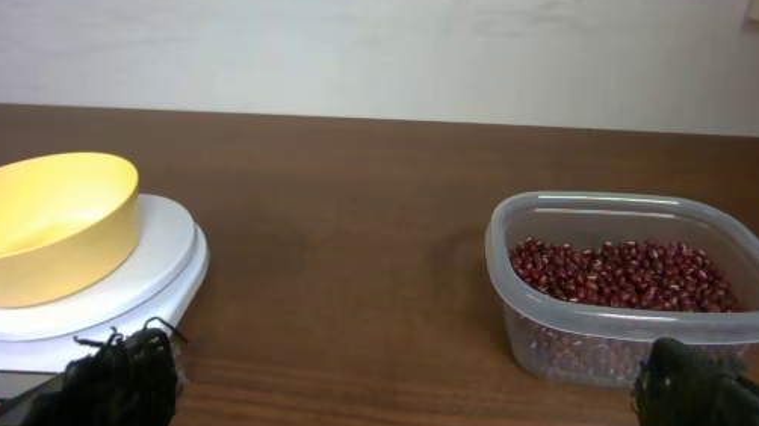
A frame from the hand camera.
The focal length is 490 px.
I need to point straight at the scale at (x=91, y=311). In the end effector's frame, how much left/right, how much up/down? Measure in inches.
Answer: left 7.4 in and down 4.6 in
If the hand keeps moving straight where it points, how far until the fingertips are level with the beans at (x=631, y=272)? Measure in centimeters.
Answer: 18.9 cm
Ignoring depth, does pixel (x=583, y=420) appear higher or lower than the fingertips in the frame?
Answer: lower
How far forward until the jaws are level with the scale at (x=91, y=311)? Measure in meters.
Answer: 0.151 m
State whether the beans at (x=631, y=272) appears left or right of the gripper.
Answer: right
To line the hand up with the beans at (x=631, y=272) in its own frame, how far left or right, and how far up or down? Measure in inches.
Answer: right 5.4 in and down 4.4 in
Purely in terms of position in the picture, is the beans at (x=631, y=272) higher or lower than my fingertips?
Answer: higher
